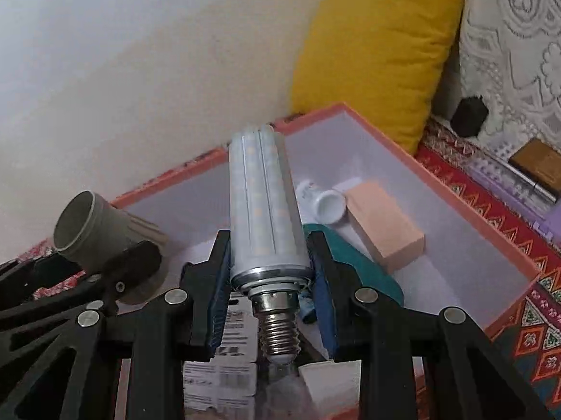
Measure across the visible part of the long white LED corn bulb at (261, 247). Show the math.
Real size ~ 2.8 cm
Opposite edges: (231, 254), (305, 238)
Apparent size = sqrt((305 - 231)**2 + (254 - 238)**2) = 76 px
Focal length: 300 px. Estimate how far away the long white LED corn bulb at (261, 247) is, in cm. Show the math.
Distance = focal length * real size / apparent size = 300 * 2.8 / 76 = 11.1 cm
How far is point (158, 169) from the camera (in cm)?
71.4
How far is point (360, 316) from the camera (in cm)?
7.2
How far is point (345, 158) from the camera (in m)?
0.416
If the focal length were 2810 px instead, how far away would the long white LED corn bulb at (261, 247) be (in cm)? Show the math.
Distance = focal length * real size / apparent size = 2810 * 2.8 / 76 = 103.5 cm
